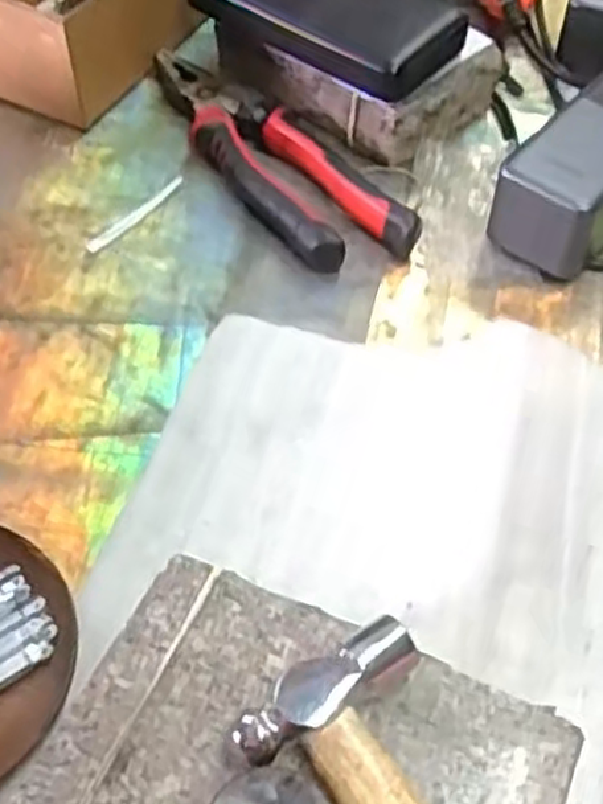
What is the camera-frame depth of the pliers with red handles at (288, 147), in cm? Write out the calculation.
Edges: (154, 62), (408, 257)
True span across the line of sight ≈ 18.1 cm
Apparent span = sqrt((408 - 154)^2 + (257 - 62)^2) = 320 px
Focal length ≈ 960 px
Distance from the camera = focal length * true span / apparent span = 960 * 18.1 / 320 = 54.3 cm
